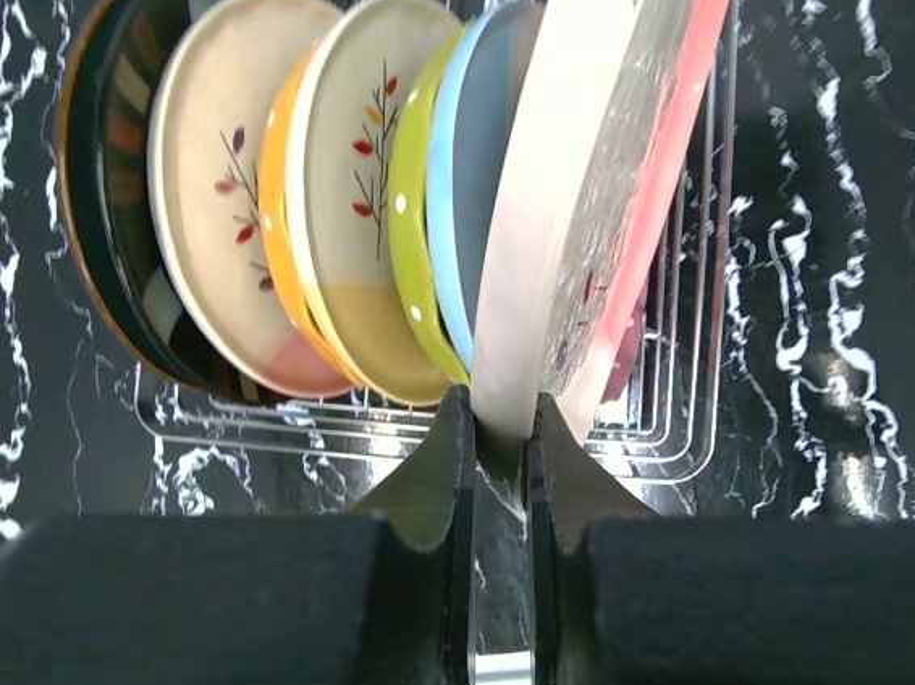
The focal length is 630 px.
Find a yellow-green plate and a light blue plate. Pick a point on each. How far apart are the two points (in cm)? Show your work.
Yellow-green plate: pixel (408, 168), depth ≈ 25.6 cm
Light blue plate: pixel (479, 94), depth ≈ 26.2 cm
Offset in the image plane ≈ 4.3 cm
Depth offset = 26.2 − 25.6 = 0.6 cm
Straight-line distance = √(offset in the image plane² + depth offset²) = √(4.3² + 0.6²) = 4.3 cm
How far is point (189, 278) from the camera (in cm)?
26.1
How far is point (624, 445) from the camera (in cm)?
43.1
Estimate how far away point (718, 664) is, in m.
0.034
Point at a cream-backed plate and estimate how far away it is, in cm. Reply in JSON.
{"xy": [235, 55], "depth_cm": 27.3}
